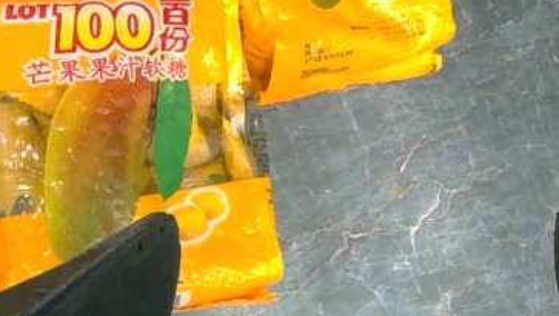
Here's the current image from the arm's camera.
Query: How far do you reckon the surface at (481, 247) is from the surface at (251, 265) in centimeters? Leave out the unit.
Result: 19.2
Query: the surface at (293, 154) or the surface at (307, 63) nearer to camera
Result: surface at (307, 63)
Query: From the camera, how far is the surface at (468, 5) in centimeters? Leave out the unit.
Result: 46.6
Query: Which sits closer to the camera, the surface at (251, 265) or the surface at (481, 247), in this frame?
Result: surface at (251, 265)
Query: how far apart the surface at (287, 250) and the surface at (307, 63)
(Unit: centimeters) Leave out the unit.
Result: 11.2
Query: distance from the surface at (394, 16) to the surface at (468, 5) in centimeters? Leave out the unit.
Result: 12.1
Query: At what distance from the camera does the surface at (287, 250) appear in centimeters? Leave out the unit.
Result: 39.1
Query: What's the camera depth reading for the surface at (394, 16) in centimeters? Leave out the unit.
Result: 37.2
